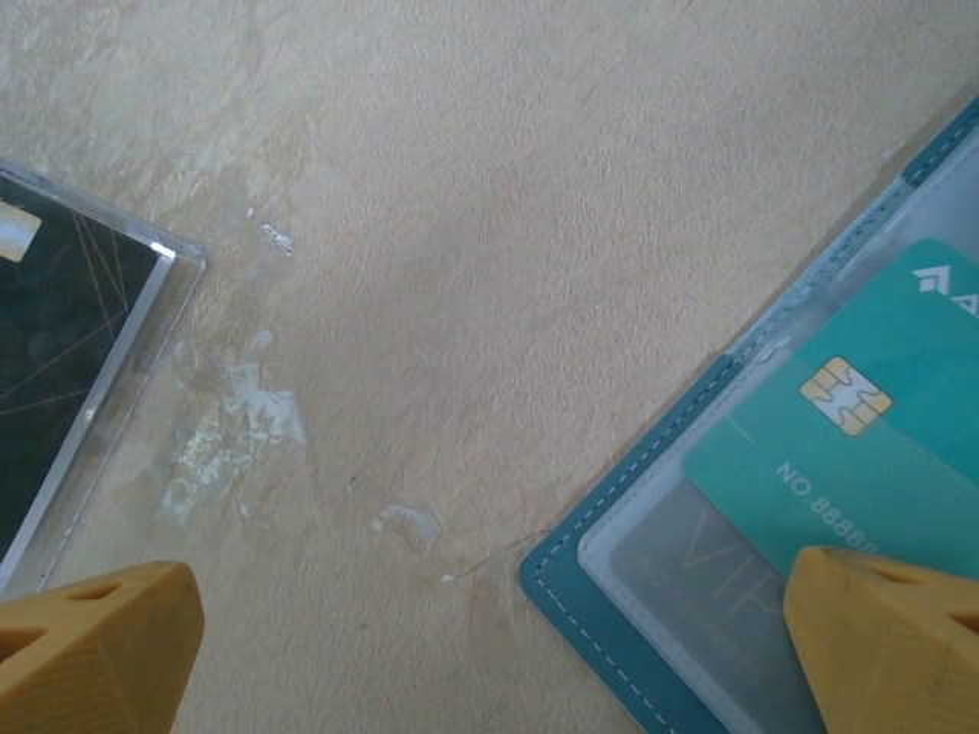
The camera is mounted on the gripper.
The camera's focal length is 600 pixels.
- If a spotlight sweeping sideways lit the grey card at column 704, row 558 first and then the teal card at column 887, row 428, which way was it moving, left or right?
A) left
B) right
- B
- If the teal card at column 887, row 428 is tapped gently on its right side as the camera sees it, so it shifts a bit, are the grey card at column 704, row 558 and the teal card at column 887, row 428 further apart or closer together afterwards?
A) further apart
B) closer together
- B
